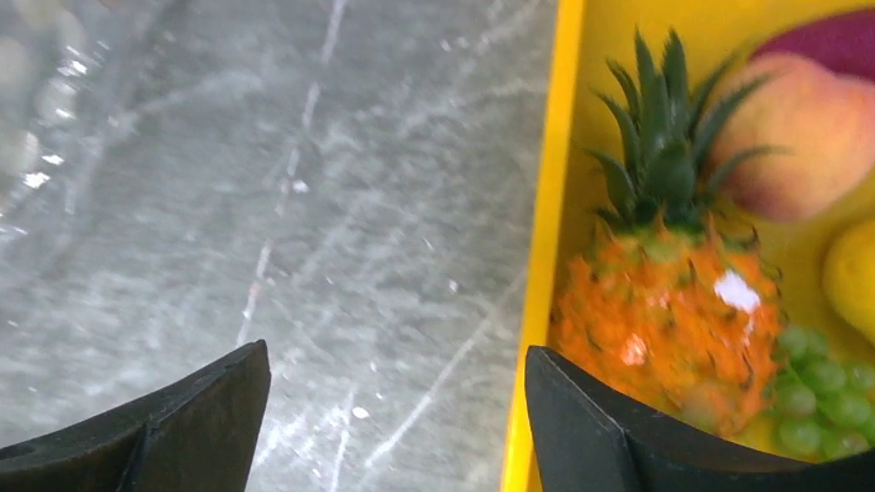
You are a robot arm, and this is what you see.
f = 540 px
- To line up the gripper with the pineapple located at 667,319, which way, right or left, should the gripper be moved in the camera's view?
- right
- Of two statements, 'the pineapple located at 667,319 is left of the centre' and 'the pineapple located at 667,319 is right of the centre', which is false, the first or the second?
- the first
